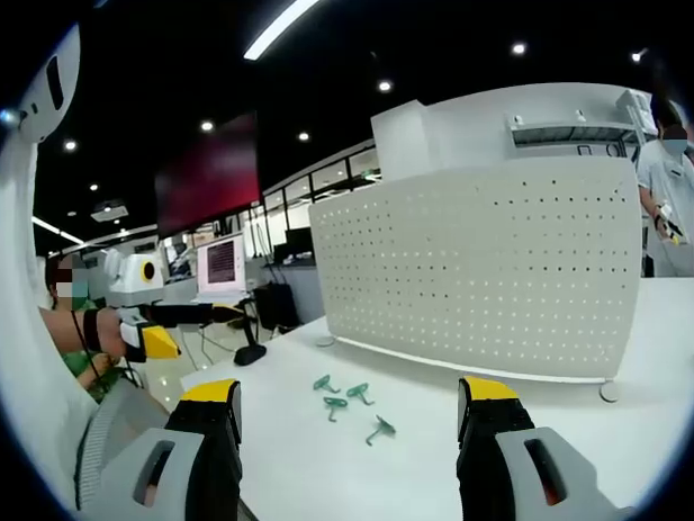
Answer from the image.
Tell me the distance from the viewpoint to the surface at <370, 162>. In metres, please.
3.819 metres.
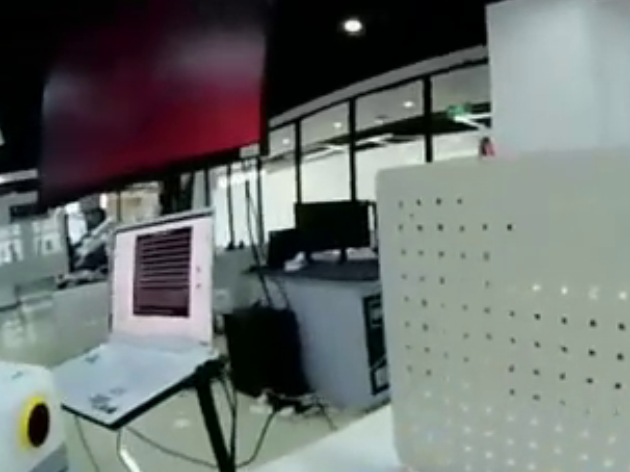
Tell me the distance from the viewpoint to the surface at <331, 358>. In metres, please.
2.456 metres.
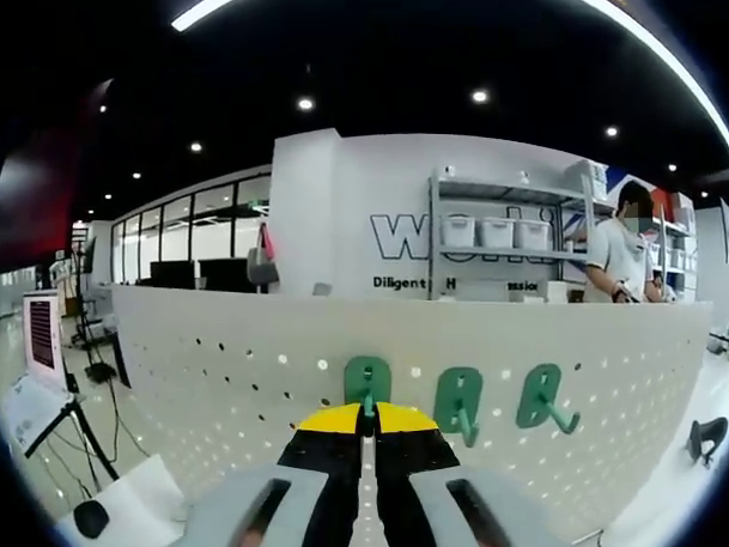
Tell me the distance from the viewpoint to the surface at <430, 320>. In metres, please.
0.120 metres.
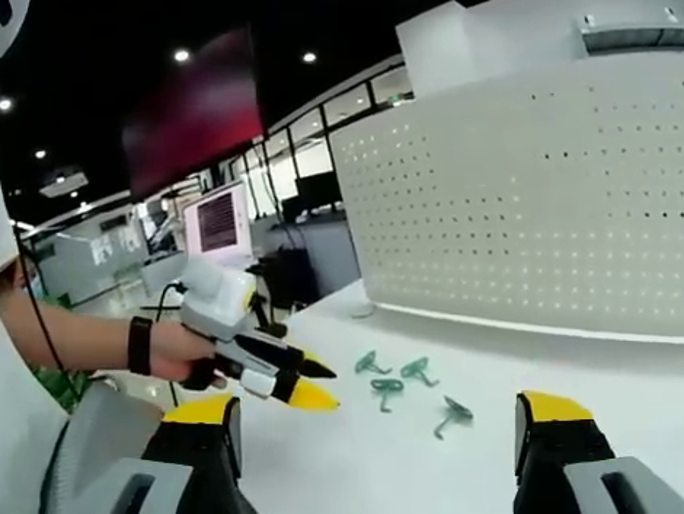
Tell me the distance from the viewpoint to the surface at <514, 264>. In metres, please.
0.389 metres.
